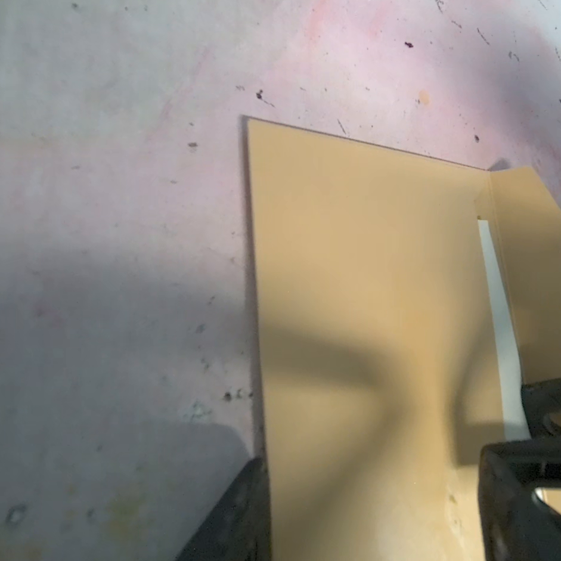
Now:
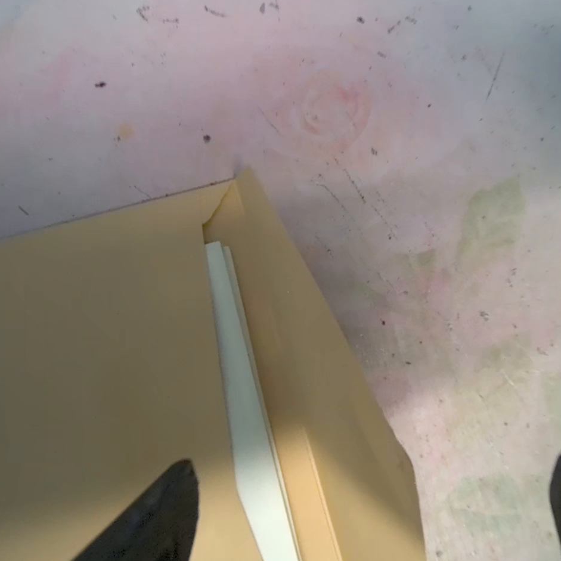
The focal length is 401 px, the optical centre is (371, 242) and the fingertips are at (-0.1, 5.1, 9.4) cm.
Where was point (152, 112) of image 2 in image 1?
[442, 92]
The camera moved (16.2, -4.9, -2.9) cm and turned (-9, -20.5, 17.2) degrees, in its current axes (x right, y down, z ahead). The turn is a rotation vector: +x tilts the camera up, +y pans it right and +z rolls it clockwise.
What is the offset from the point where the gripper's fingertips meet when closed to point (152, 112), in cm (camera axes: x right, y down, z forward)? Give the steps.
In image 1: (442, 92)
Lens distortion: small
Corrected for the turn = (442, 92) rotated by (9, 20.5, -17.2) degrees = (546, -51)
Disparity in x = 546 - 152 = 394 px
Pixels from centre = 546 - 371 = 175 px
Depth = (focal length * move right - pixels from centre * move ahead) / disparity = (401 * 16.2 - 175 * (-2.9)) / 394 = (6496.2 - (-507.5)) / 394 = 7003.7 / 394 = 17.8 cm
Right of the camera: about -9.8 cm
Down from the camera: about -5.4 cm
From the fingertips = (right, down, depth) - fingertips = (-9.8, -5.4, 17.8) - (-0.1, 5.1, 9.4) = (-9.7, -10.5, 8.4) cm
If I closed now, would that point be between the fingertips? no
